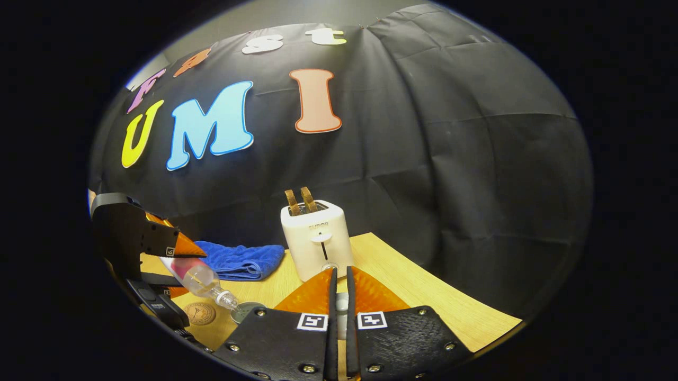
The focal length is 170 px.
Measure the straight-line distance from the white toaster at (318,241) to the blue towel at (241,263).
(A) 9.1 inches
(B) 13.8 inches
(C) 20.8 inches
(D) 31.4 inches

A

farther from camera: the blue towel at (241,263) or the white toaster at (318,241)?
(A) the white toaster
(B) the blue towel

B

